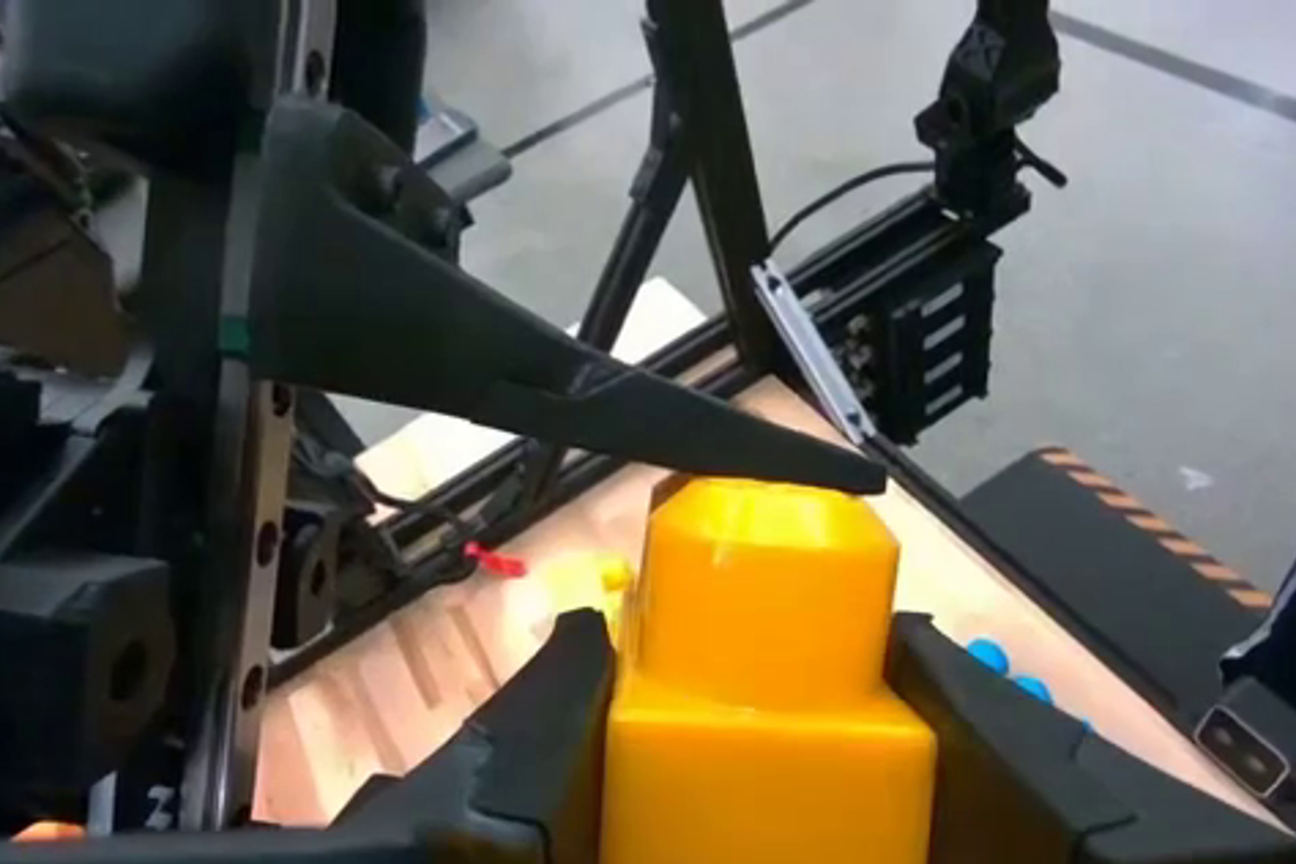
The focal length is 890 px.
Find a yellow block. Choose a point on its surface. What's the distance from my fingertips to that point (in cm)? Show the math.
Where the fingertips would meet: pixel (757, 656), depth: about 11.0 cm
Yellow block: pixel (766, 747), depth: about 7.9 cm
Forward = object depth - fingertip depth = 7.9 - 11.0 = -3.1 cm
Right of the fingertips: about -0.2 cm
Down from the fingertips: about 0.3 cm
Distance = sqrt(forward^2 + right^2 + down^2) = sqrt((-3.1)^2 + (-0.2)^2 + 0.3^2) = 3.1 cm
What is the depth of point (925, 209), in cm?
78.0
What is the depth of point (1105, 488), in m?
1.532
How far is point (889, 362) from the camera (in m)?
0.793
